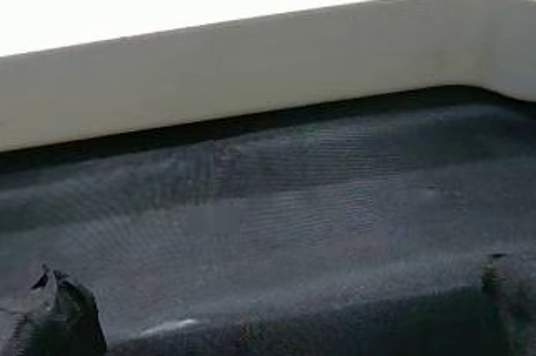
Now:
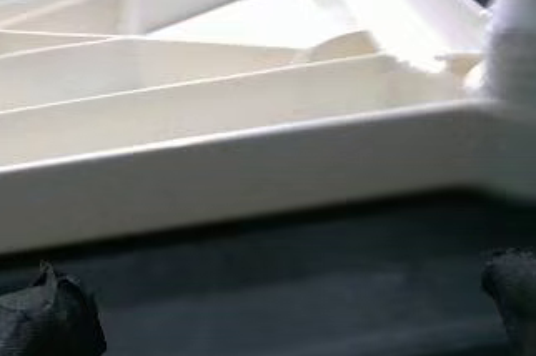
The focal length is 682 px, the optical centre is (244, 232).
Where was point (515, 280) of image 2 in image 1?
on the gripper
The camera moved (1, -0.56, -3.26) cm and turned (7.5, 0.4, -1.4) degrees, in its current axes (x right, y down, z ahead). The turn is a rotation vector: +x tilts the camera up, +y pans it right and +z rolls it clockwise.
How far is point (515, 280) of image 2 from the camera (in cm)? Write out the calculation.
Match in image 1: it moves with the camera, so can't triangulate
Depth ≈ 9.7 cm
